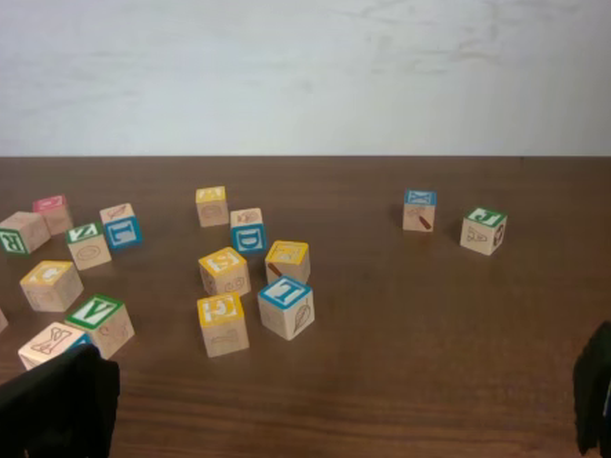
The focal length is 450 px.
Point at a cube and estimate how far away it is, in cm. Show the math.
Location: (221, 312)
Edge pixels: (217, 295), (228, 352)
Size in pixels = sqrt((228 - 217)**2 + (352 - 295)**2) = 58 px
Actual size ~ 4.1 cm
Depth = focal length * actual size / size in pixels = 450 * 4.1 / 58 = 31.8 cm
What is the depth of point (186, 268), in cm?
41.3
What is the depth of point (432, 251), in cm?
42.2
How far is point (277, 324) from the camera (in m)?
0.329
